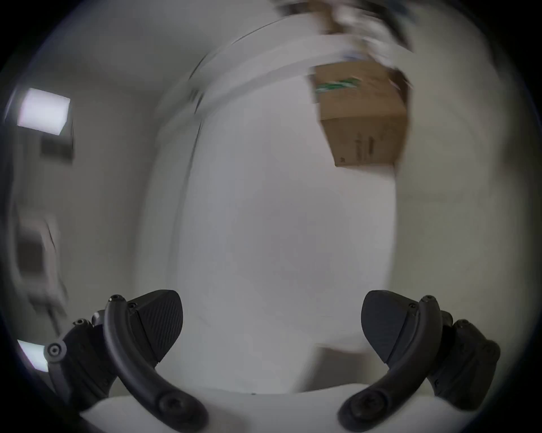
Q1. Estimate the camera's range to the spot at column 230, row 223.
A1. 1.70m

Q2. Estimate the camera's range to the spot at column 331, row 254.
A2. 1.18m

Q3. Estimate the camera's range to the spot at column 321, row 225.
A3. 1.26m

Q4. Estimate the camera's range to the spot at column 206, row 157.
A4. 2.17m

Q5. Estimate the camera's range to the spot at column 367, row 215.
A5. 1.10m

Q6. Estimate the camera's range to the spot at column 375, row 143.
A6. 0.77m

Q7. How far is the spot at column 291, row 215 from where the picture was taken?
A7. 1.39m

